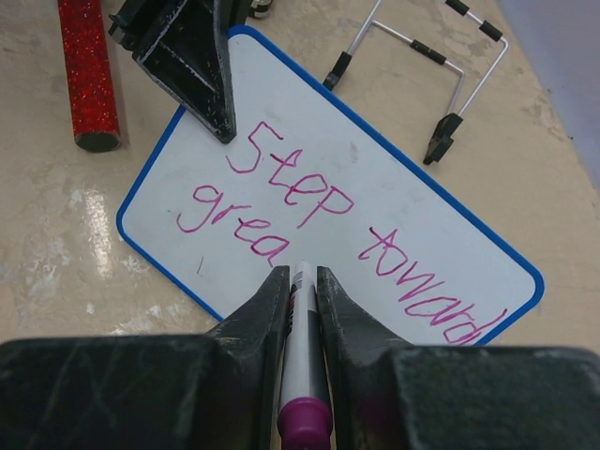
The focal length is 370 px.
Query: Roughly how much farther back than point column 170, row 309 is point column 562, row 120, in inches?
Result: 7.8 inches
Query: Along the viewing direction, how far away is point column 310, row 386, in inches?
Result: 3.4 inches
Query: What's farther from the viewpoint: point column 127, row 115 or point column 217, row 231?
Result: point column 127, row 115
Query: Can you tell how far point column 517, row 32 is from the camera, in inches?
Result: 22.5 inches
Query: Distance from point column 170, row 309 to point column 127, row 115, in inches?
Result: 8.2 inches
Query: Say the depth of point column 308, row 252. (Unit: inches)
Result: 11.5 inches
